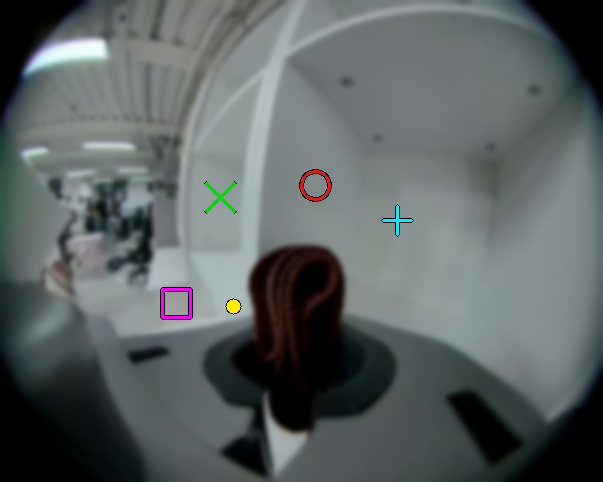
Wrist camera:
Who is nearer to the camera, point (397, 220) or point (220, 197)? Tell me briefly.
Point (397, 220) is closest.
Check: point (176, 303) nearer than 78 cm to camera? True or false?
False
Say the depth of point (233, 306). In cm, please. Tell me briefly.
The camera is 20.0 cm from point (233, 306).
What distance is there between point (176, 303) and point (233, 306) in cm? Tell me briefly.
Roughly 139.8 cm in a straight line.
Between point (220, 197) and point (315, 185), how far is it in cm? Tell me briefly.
About 42.5 cm.
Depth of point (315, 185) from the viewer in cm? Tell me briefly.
15.0 cm, roughly.
